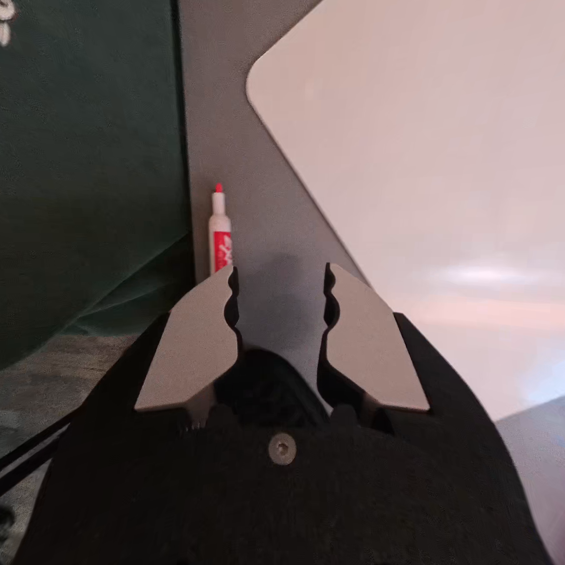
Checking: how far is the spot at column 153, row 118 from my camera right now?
I'd say 17.7 cm.

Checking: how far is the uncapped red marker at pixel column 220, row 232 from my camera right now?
I'd say 18.9 cm.

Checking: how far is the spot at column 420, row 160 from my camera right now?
I'd say 16.7 cm.

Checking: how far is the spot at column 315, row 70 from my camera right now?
I'd say 17.2 cm.

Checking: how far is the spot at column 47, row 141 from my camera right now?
I'd say 13.6 cm.

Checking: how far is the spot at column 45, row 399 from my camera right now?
I'd say 127.4 cm.

